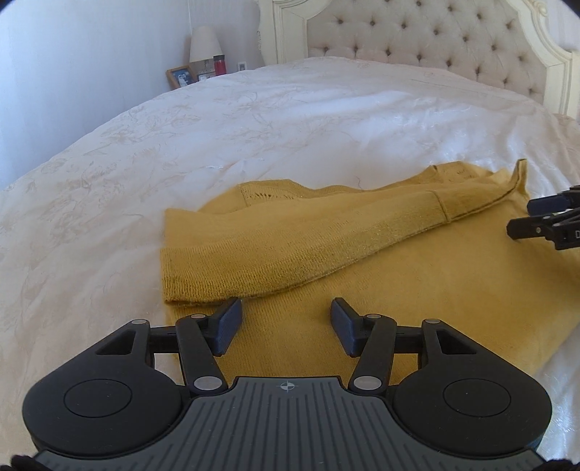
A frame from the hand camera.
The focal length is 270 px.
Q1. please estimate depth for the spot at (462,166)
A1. 11.9in.

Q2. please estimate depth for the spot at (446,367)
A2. 2.4in.

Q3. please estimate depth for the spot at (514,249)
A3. 7.2in.

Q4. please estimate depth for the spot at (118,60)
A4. 37.7in.

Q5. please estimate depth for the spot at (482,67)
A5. 33.0in.

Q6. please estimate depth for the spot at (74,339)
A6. 5.6in.

